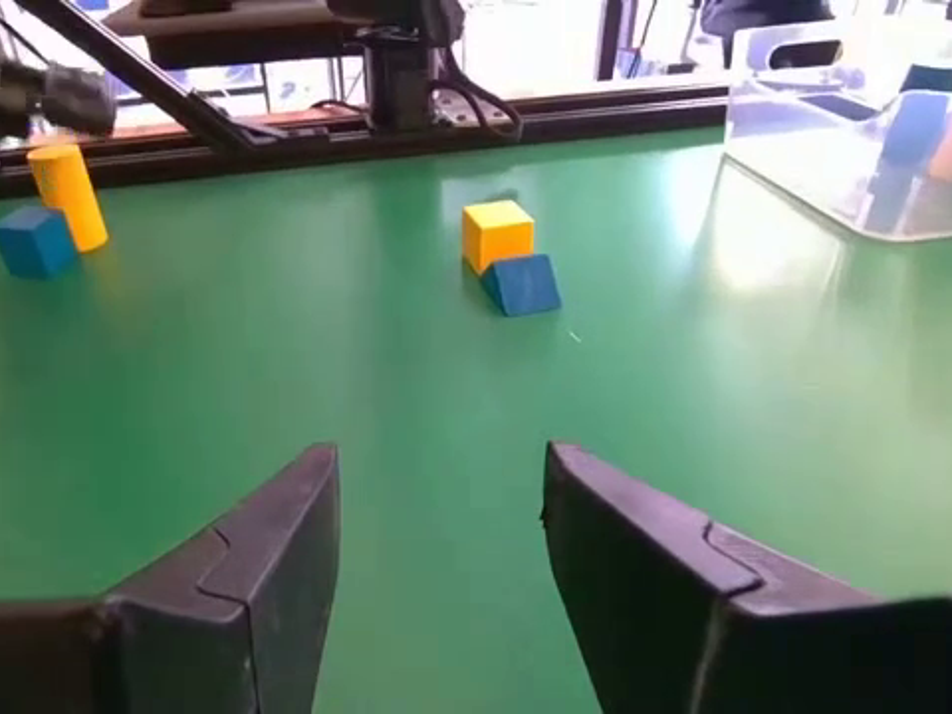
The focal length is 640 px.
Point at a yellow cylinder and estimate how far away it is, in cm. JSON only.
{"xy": [66, 195], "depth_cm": 38.1}
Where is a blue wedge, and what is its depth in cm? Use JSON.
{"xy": [526, 284], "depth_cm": 31.5}
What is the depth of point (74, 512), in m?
0.226
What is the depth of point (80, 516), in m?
0.224
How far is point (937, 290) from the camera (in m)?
0.315
